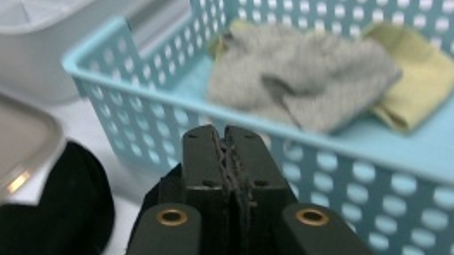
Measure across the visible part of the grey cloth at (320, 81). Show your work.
Actual size ≈ 12.8 cm
Endpoints: (214, 63), (382, 93)
Size in the image = √((382 - 214)² + (93 - 63)²) = 171 px
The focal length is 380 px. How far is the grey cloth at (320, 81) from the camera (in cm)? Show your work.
Depth = focal length · actual size / size in the image = 380 · 12.8 / 171 = 28.4 cm
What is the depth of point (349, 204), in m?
0.17
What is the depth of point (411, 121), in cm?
24.9
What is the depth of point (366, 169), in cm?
15.1
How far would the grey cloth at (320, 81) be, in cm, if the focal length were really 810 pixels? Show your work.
Depth = focal length · actual size / size in the image = 810 · 12.8 / 171 = 60.6 cm
